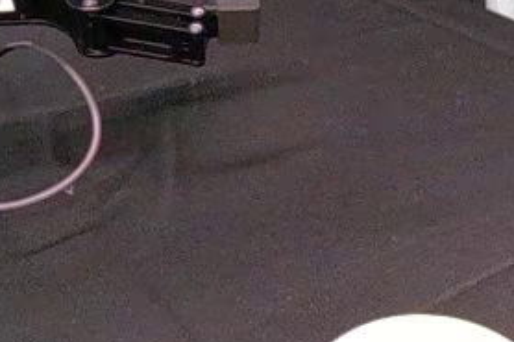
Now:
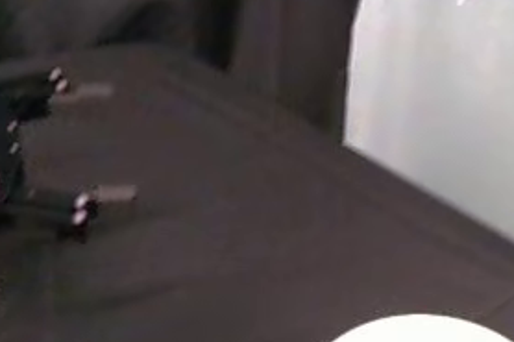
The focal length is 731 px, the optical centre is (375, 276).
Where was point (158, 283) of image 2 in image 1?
[286, 145]
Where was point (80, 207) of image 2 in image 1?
[197, 18]
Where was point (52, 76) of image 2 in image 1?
out of view
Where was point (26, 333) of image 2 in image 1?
[143, 193]
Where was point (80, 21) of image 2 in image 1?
out of view
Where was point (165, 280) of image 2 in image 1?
[294, 142]
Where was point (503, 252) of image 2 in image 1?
out of view
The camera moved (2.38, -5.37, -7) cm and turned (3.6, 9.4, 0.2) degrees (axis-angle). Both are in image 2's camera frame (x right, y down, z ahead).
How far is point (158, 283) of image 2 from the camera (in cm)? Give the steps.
Match in image 1: (286, 145)
Lens distortion: small
With the camera's turn undone = (286, 145) rotated by (-3.6, -9.4, -0.2) degrees = (162, 189)
Parallax in y = 189 - 283 = -94 px
Pixels from centre = 189 - 276 = -87 px
Depth = (focal length · move down - pixels from centre · move ahead) / parallax = (731 · (-5.37) - (-87) · (-7)) / (-94) = (-3925.47 - 609) / (-94) = -4534.47 / (-94) = 48.2 cm
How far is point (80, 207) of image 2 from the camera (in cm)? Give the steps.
Match in image 1: (197, 18)
Lens distortion: small
With the camera's turn undone = (197, 18) rotated by (-3.6, -9.4, -0.2) degrees = (68, 57)
Parallax in y = 57 - 207 = -150 px
Pixels from centre = 57 - 276 = -219 px
Depth = (focal length · move down - pixels from centre · move ahead) / parallax = (731 · (-5.37) - (-219) · (-7)) / (-150) = (-3925.47 - 1533) / (-150) = -5458.47 / (-150) = 36.4 cm
